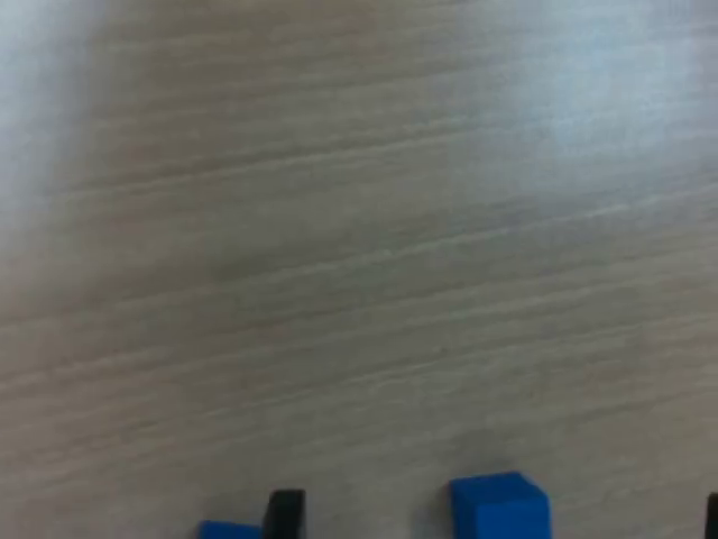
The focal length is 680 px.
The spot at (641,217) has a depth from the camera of 25.4 centimetres.
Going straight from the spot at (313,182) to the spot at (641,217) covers 12.1 centimetres.
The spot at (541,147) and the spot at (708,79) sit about 7.0 centimetres from each other.
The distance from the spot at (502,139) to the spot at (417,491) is 12.7 centimetres.
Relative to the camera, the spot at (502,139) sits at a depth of 24.3 centimetres.
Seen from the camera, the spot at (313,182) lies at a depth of 23.2 centimetres.
